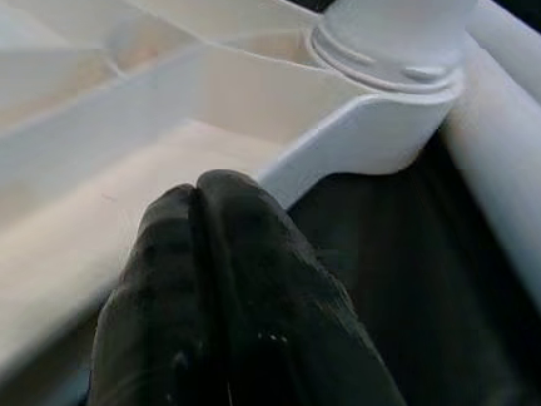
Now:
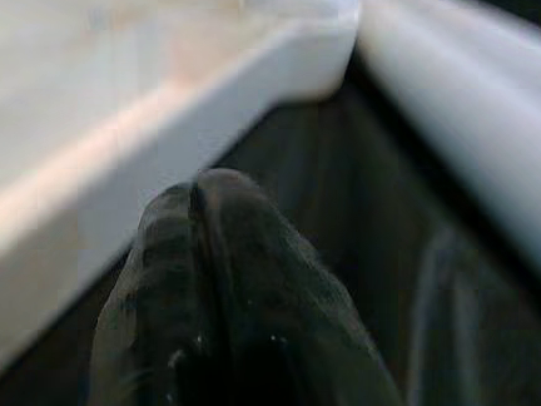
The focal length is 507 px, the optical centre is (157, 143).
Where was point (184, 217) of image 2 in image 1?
on the gripper
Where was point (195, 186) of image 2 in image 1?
on the gripper
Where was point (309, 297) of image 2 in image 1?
on the gripper
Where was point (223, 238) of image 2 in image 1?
on the gripper
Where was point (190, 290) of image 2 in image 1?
on the gripper
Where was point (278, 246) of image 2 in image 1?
on the gripper
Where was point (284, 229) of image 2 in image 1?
on the gripper
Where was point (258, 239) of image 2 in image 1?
on the gripper
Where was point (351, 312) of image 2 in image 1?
on the gripper
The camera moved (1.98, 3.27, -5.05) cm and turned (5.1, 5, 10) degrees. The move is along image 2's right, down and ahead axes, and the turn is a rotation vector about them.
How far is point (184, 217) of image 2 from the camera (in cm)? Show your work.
Same point in image 1: it moves with the camera, so can't triangulate
Estimated depth ≈ 7.7 cm
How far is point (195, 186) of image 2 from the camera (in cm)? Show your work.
Same point in image 1: it moves with the camera, so can't triangulate
Estimated depth ≈ 8.6 cm
